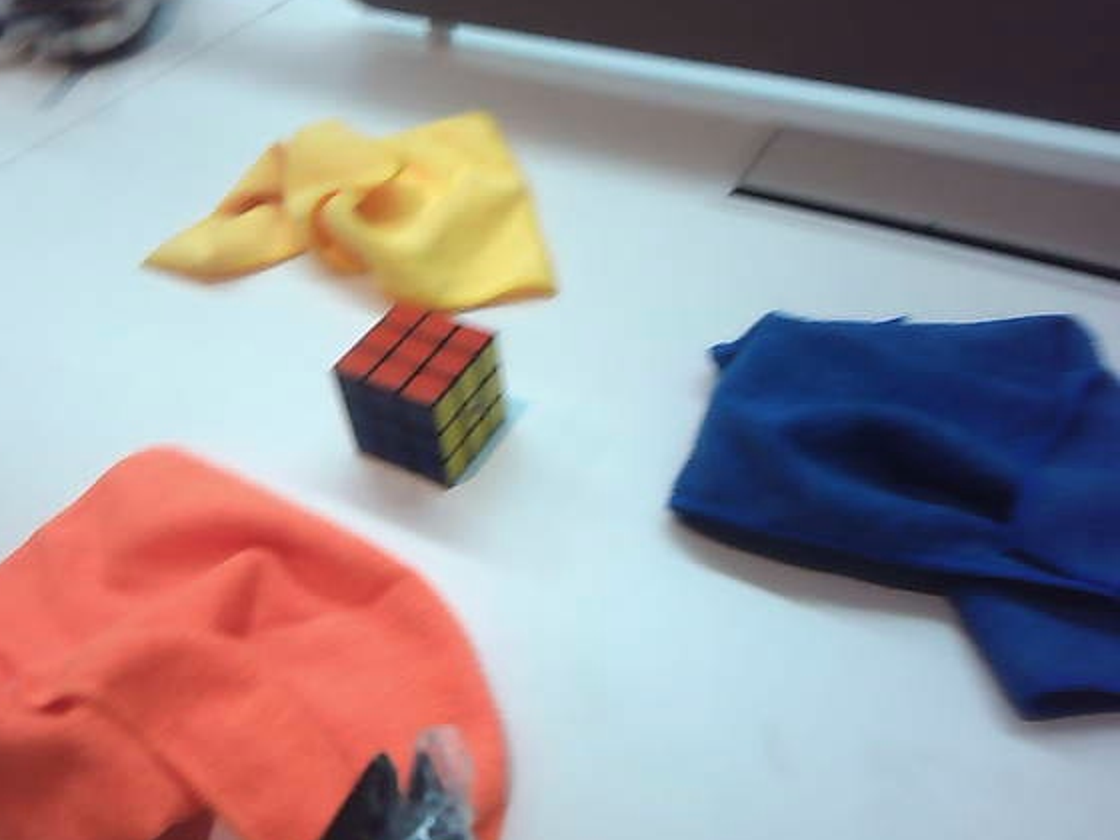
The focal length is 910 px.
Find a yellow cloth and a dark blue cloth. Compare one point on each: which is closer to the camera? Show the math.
Yellow cloth: at (425, 209), depth ≈ 56.4 cm
Dark blue cloth: at (941, 459), depth ≈ 37.5 cm
Comparison: 37.5 < 56.4
Closer: dark blue cloth
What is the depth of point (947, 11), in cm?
57.1
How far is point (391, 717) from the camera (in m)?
0.346
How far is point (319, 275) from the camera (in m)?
0.570
